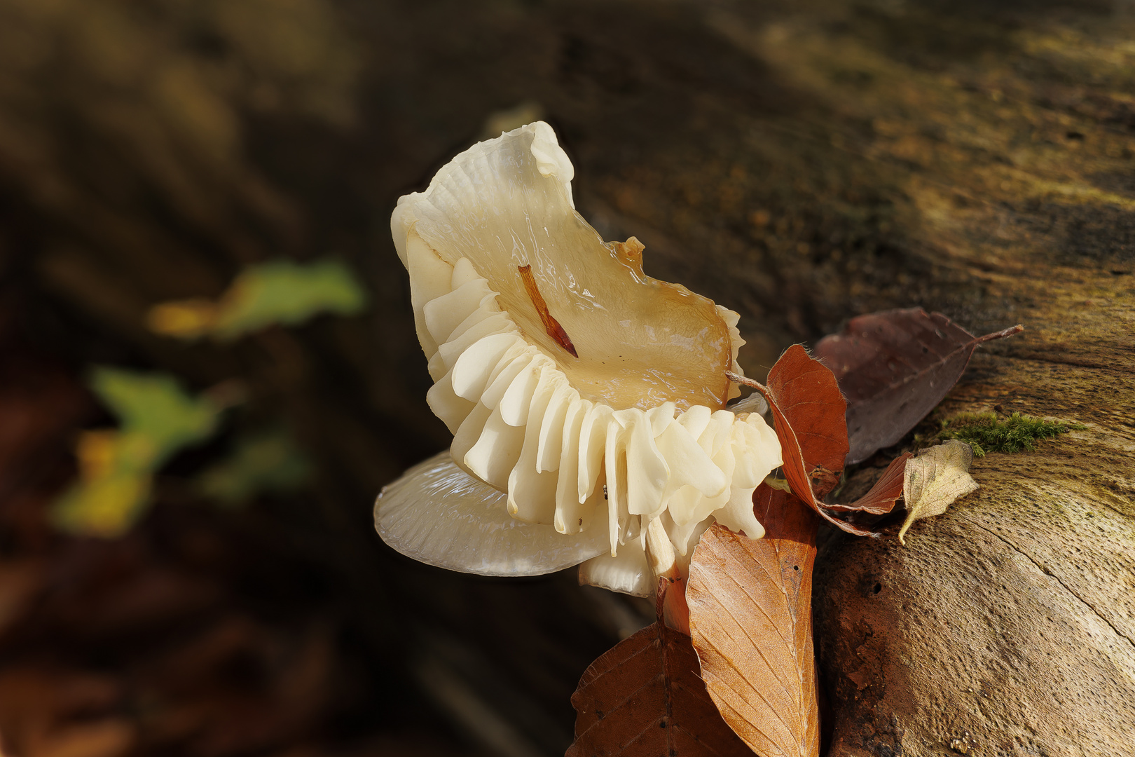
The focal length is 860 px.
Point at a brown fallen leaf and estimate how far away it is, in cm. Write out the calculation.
Location: (897, 371)
Edges: (847, 412), (1019, 326)
Apparent size = sqrt((1019 - 847)**2 + (412 - 326)**2) = 192 px
Physical size ~ 3.8 cm
Distance from the camera = focal length * physical size / apparent size = 860 * 3.8 / 192 = 17.0 cm
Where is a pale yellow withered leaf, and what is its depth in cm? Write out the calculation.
Location: (937, 481)
Edges: (899, 540), (966, 444)
Apparent size = sqrt((966 - 899)**2 + (540 - 444)**2) = 117 px
Physical size ~ 1.9 cm
Distance from the camera = focal length * physical size / apparent size = 860 * 1.9 / 117 = 14.0 cm
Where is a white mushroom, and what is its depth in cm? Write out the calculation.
Location: (562, 384)
Edges: (463, 152), (651, 588)
Apparent size = sqrt((651 - 463)**2 + (588 - 152)**2) = 475 px
Physical size ~ 8.1 cm
Distance from the camera = focal length * physical size / apparent size = 860 * 8.1 / 475 = 14.7 cm
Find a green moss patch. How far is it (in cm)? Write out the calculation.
Location: (1001, 432)
Edges: (939, 432), (1087, 427)
Apparent size = sqrt((1087 - 939)**2 + (432 - 427)**2) = 148 px
Physical size ~ 2.7 cm
Distance from the camera = focal length * physical size / apparent size = 860 * 2.7 / 148 = 15.7 cm
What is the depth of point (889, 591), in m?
0.139
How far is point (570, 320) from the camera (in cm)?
15.5
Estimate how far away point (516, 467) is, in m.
0.137
